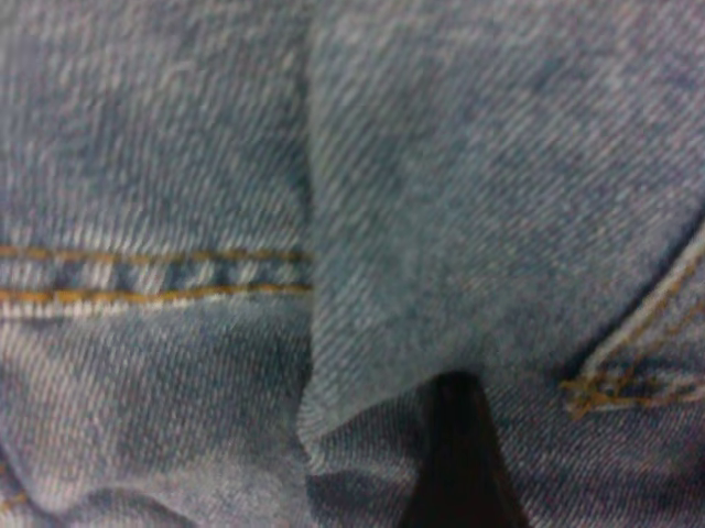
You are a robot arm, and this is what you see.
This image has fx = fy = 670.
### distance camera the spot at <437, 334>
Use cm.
11.0 centimeters

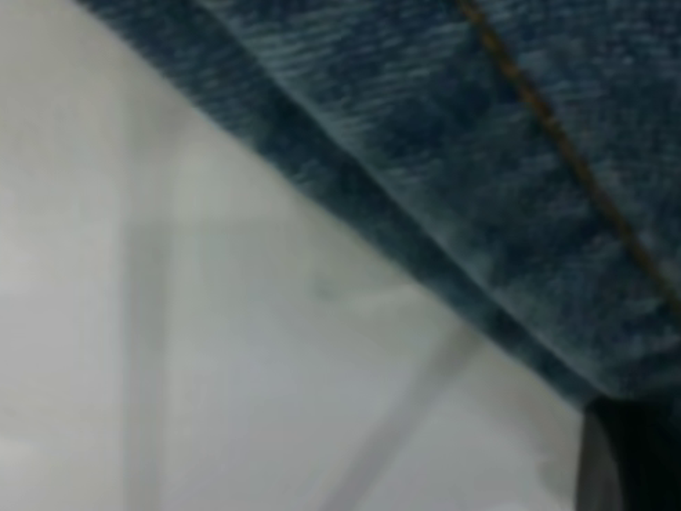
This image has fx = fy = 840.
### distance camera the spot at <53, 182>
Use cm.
11.8 centimeters

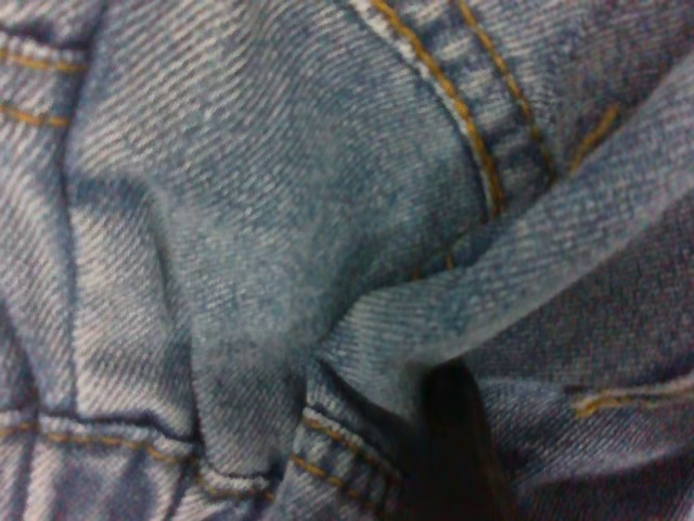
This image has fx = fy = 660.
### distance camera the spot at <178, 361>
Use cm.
11.9 centimeters

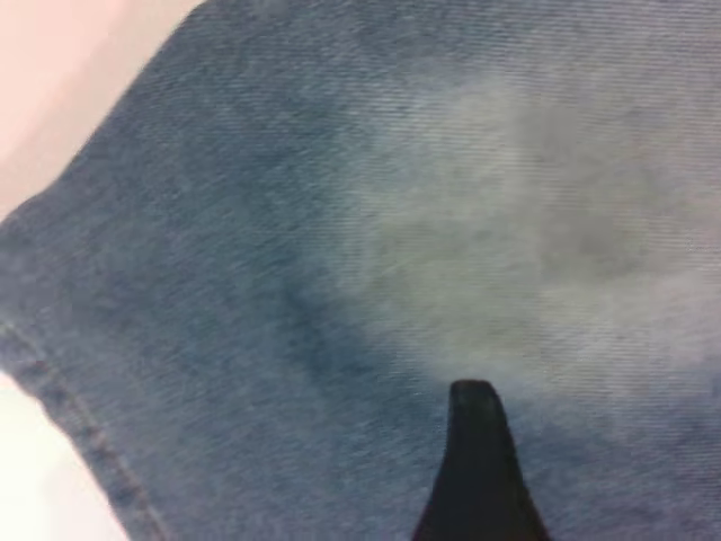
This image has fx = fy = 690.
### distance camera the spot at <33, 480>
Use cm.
25.5 centimeters

